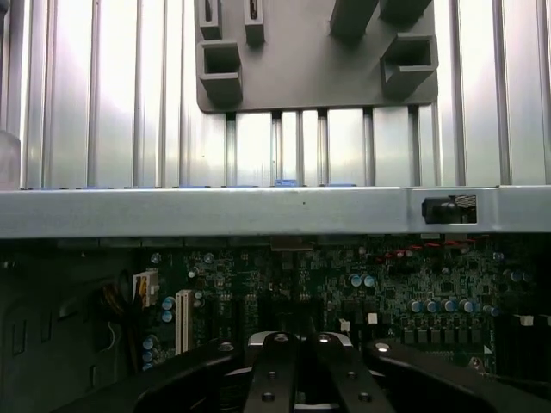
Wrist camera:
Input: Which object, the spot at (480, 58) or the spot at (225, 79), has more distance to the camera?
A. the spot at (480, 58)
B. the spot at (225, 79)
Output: A. the spot at (480, 58)
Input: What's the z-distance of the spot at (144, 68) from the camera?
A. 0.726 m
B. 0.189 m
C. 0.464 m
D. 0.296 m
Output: D. 0.296 m
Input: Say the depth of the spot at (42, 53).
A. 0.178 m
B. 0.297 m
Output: B. 0.297 m
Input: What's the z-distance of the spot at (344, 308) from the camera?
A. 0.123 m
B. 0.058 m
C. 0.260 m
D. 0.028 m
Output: C. 0.260 m
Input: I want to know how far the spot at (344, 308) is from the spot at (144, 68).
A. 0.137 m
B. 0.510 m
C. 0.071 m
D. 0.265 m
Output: D. 0.265 m
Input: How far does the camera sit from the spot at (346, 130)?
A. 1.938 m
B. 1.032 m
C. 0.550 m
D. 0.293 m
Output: D. 0.293 m
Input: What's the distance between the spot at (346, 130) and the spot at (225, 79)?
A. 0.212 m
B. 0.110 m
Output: B. 0.110 m
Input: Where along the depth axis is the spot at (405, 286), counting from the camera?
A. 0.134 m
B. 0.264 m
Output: B. 0.264 m
